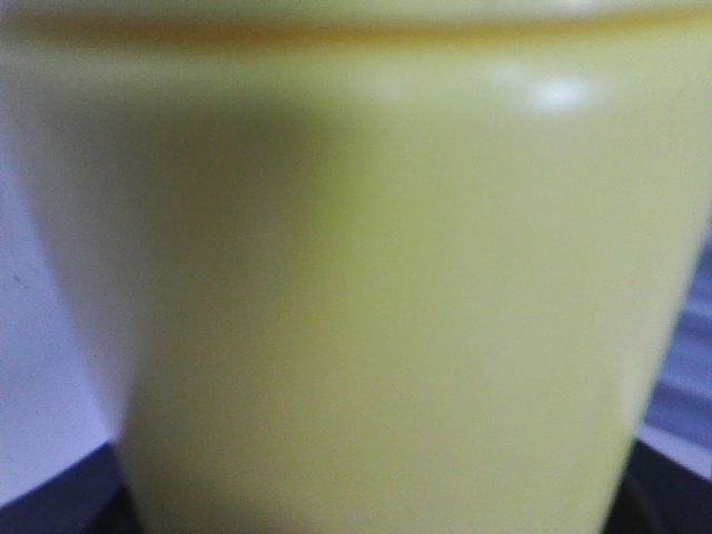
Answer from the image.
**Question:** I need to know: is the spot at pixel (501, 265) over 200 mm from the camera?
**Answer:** no

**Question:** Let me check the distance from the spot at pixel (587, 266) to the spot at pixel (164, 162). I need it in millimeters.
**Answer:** 59 mm

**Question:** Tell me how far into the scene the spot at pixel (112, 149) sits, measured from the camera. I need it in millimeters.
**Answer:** 81 mm

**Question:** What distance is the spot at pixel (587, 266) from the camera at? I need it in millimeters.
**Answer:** 74 mm

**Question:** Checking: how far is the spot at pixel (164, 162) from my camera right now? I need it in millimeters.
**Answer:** 76 mm

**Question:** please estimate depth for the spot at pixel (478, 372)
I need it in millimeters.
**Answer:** 65 mm

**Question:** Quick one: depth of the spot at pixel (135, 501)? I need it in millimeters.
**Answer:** 70 mm

